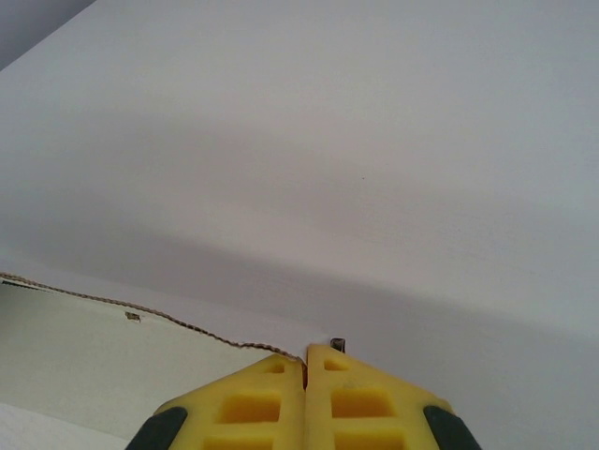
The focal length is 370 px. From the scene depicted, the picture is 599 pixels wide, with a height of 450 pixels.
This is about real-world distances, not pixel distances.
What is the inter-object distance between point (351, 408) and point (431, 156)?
0.772 ft

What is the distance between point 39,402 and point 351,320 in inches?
7.57

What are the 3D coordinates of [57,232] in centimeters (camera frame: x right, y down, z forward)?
(-20.6, 0.7, 30.6)

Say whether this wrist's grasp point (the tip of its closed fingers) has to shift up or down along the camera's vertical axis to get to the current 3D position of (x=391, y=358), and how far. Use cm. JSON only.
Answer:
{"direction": "down", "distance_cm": 3.6}

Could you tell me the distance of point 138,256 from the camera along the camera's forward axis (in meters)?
0.273

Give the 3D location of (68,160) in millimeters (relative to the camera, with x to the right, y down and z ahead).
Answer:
(-235, -64, 365)

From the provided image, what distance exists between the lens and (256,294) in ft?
0.769

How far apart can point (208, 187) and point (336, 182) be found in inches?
4.17

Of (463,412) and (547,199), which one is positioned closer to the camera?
(463,412)

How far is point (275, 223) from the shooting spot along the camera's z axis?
0.265m

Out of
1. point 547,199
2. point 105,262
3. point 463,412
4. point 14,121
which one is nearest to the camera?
point 463,412

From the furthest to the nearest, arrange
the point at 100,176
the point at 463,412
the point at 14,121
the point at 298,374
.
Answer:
1. the point at 14,121
2. the point at 100,176
3. the point at 463,412
4. the point at 298,374

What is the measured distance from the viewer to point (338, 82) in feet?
1.150

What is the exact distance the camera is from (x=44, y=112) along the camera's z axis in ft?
1.425

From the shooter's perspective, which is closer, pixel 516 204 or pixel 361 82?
pixel 516 204

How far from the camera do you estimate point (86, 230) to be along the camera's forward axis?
0.987 ft

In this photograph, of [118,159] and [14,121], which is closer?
[118,159]

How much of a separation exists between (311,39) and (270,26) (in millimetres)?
70

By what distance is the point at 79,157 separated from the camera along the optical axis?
0.365m

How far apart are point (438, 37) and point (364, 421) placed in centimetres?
39.1

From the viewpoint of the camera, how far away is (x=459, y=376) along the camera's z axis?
0.604 feet

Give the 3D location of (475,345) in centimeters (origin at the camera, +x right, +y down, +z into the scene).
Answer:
(9.2, 6.4, 19.1)

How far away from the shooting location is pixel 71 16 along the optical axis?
65.2 cm

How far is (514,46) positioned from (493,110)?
9.2 centimetres

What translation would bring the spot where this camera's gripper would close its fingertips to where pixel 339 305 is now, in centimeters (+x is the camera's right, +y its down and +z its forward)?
(2.2, 1.3, 12.5)

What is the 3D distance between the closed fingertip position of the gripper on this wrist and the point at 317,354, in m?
0.010

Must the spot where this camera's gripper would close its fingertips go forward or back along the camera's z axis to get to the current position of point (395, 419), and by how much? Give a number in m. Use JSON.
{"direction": "back", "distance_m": 0.033}
